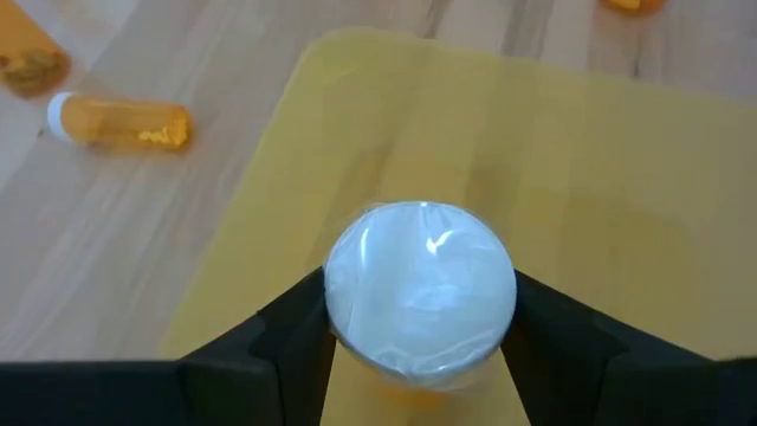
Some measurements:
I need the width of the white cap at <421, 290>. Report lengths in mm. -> It's about 43 millimeters across.
